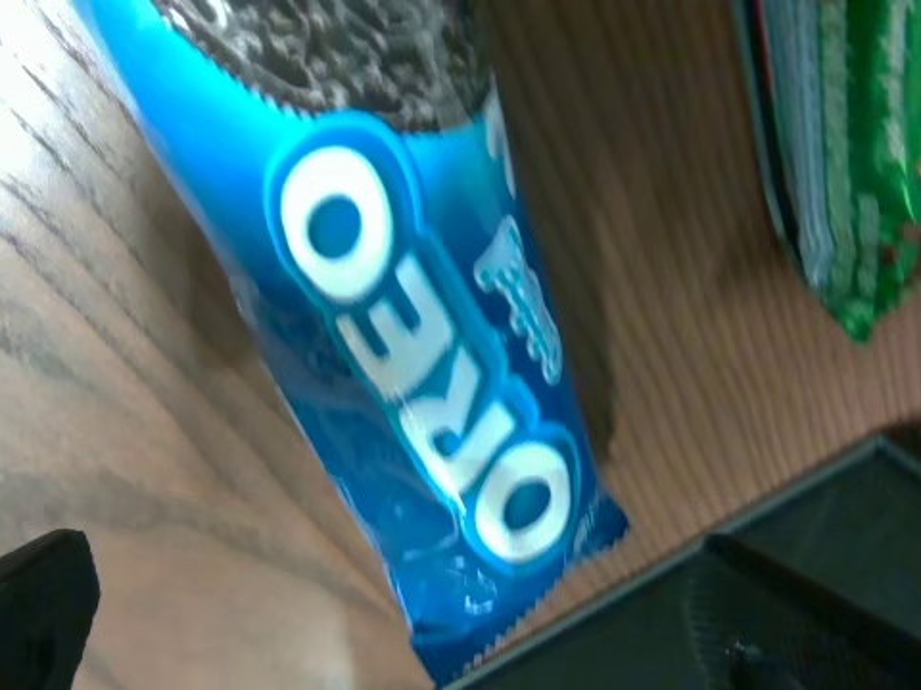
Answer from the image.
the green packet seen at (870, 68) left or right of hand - right
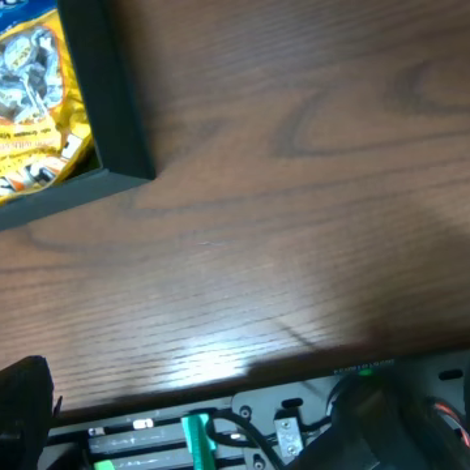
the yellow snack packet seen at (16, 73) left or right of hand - left
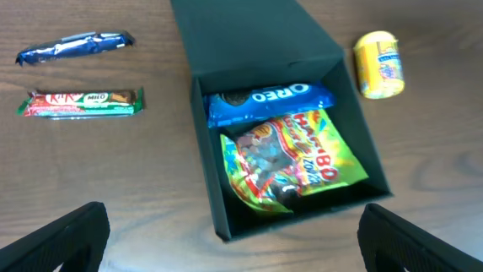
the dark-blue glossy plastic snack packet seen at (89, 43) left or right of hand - left
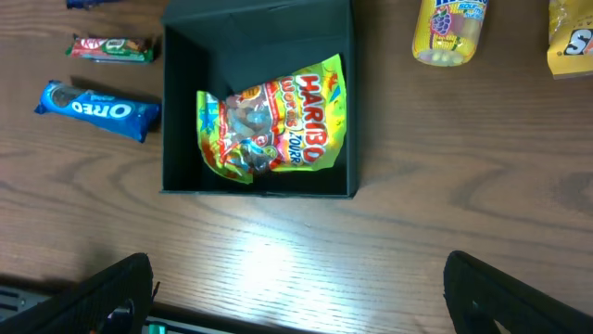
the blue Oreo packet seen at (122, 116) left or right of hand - left
